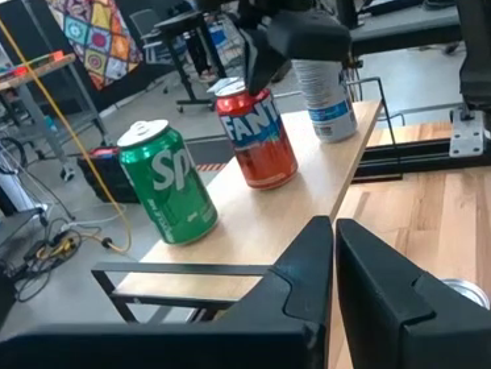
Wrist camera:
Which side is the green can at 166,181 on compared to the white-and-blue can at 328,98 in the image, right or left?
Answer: left
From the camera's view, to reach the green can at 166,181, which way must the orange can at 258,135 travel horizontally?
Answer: left
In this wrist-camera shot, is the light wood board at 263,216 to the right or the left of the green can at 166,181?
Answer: right
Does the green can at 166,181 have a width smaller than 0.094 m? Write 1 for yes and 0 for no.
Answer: 1
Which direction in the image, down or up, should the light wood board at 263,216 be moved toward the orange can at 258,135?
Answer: up
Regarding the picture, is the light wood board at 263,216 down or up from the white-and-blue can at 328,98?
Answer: down
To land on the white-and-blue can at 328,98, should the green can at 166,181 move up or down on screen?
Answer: up
